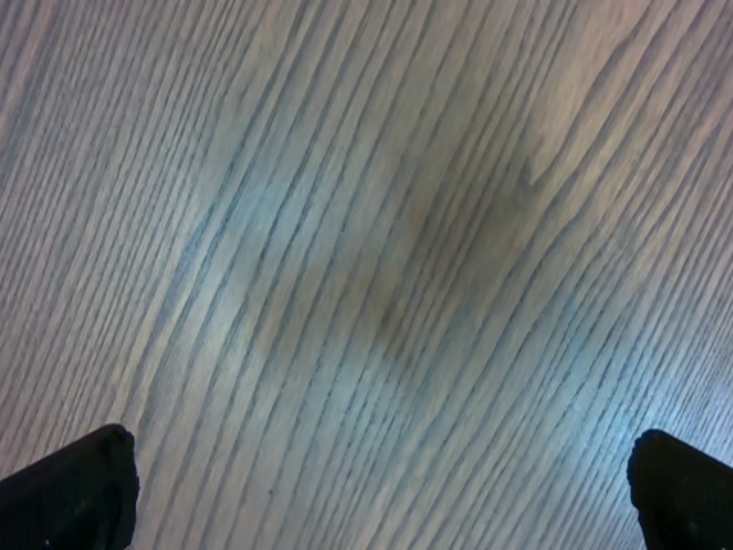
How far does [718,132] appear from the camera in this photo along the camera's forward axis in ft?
0.66

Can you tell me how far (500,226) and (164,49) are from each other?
0.16m

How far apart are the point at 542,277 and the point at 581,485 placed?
99mm

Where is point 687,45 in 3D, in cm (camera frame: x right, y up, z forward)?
(13.5, 9.6, 19.8)

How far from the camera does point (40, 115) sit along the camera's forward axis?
0.688 feet

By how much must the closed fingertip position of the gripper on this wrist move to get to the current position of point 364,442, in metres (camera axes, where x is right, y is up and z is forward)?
(-0.006, -0.041, 0.128)

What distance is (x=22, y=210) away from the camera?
8.45 inches

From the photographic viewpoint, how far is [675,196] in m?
0.21

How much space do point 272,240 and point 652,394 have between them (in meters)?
0.18

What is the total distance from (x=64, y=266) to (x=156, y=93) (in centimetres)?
8.3

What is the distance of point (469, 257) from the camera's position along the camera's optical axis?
0.21 metres

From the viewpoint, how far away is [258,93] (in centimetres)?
20.6

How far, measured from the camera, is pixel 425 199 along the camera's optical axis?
0.686ft

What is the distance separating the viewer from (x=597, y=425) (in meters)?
0.22

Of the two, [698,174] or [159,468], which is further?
[159,468]

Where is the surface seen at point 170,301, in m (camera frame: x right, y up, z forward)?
(-0.084, -0.011, 0.218)

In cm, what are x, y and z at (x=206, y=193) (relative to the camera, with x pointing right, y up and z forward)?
(-6.6, 3.4, 21.1)

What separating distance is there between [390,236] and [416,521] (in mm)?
132

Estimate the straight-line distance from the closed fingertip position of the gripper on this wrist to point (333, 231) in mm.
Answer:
130

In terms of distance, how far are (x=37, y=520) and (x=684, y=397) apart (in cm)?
24.1

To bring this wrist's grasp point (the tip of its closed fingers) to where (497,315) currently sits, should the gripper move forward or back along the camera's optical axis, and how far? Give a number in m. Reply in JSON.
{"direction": "forward", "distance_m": 0.119}

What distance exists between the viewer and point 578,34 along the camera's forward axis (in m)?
0.20

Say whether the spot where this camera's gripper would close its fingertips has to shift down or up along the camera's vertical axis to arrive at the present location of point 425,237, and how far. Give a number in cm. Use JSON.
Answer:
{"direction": "up", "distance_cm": 5.0}

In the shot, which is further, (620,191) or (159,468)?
(159,468)
